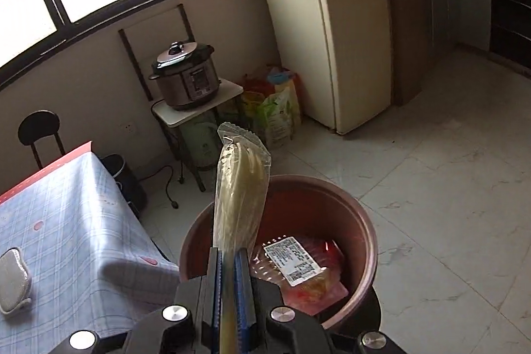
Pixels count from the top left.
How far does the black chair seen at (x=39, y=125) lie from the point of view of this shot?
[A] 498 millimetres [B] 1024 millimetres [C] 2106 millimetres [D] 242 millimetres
B

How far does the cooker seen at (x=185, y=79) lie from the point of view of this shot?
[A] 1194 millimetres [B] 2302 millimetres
A

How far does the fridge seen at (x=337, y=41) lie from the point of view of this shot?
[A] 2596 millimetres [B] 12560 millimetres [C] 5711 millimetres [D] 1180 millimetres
D

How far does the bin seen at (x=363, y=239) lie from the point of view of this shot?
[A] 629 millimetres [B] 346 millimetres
B

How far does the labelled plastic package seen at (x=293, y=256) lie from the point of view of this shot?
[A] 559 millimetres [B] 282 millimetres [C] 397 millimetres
C

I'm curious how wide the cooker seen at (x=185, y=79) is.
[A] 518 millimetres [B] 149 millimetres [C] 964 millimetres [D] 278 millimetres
D

